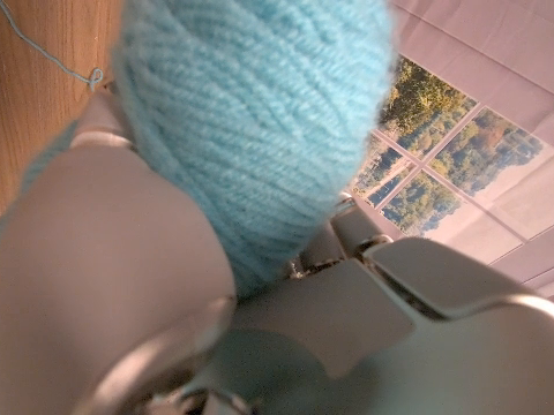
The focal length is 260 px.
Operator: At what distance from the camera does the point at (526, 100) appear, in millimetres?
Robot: 463 mm.
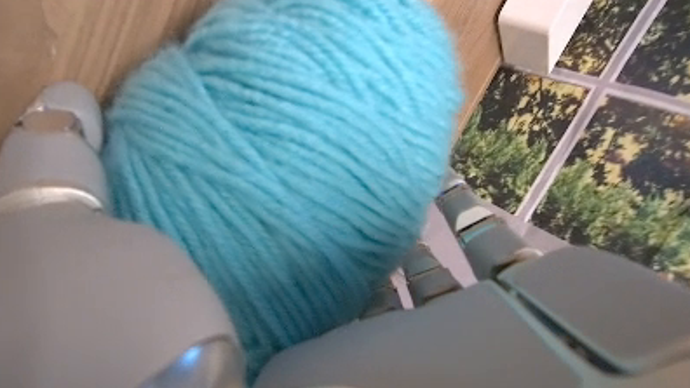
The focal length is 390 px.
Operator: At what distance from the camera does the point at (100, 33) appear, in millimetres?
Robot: 118 mm.
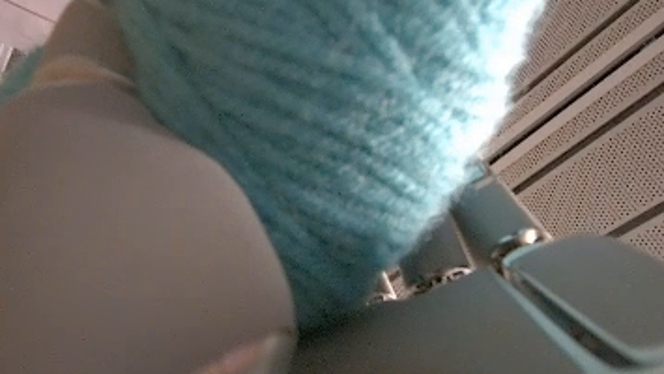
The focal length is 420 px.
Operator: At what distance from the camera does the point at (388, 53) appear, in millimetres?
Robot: 73 mm.
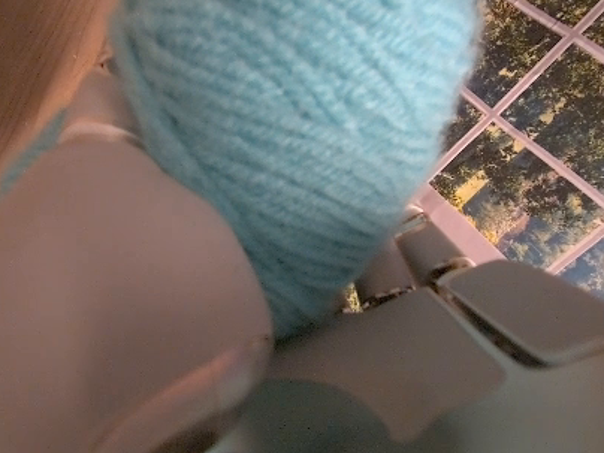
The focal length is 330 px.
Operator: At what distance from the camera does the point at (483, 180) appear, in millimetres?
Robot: 525 mm.
